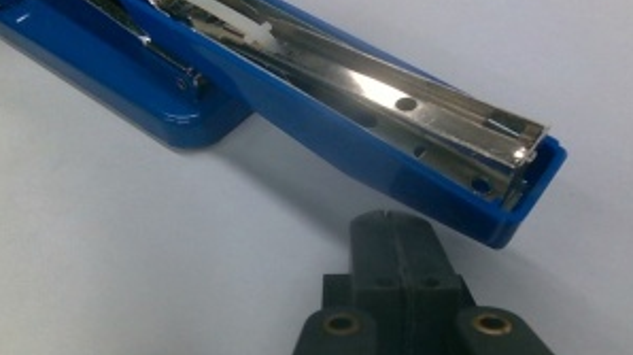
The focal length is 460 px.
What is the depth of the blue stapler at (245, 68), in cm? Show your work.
True size: about 4.3 cm
Edges: (210, 143), (278, 1)
Apparent size = sqrt((278 - 210)^2 + (143 - 1)^2) = 157 px
Depth = focal length * true size / apparent size = 460 * 4.3 / 157 = 12.6 cm
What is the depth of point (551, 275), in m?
0.12
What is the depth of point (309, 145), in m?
0.11
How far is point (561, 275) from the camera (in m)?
0.12
